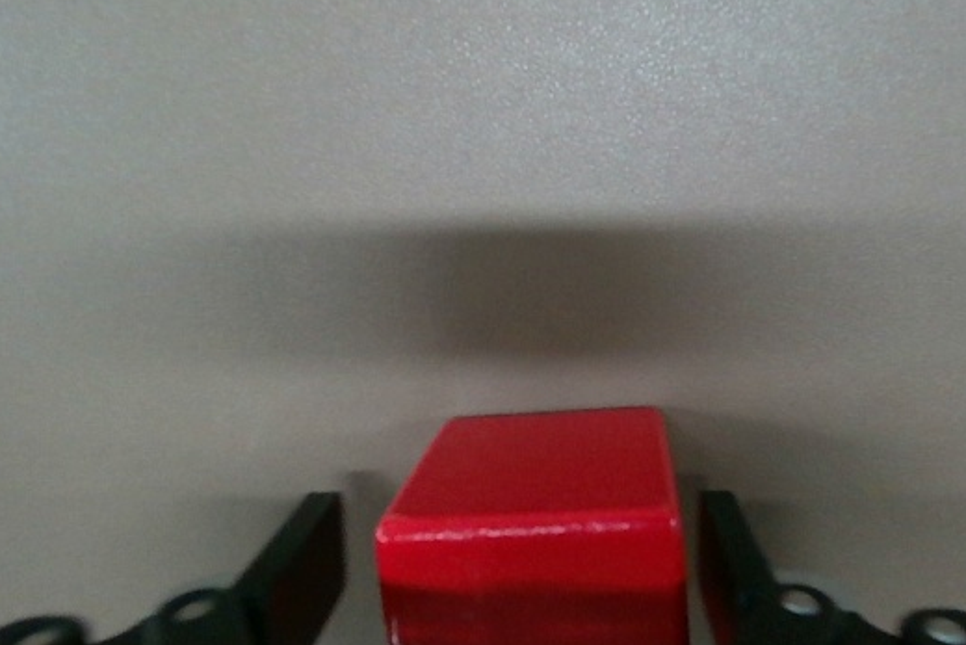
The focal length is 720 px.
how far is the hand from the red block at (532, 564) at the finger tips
5.8 centimeters
